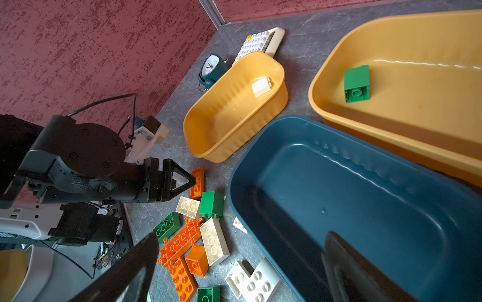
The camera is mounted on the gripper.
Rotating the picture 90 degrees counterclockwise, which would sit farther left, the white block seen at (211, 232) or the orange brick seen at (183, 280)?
the white block
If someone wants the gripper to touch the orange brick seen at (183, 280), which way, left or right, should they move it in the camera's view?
left
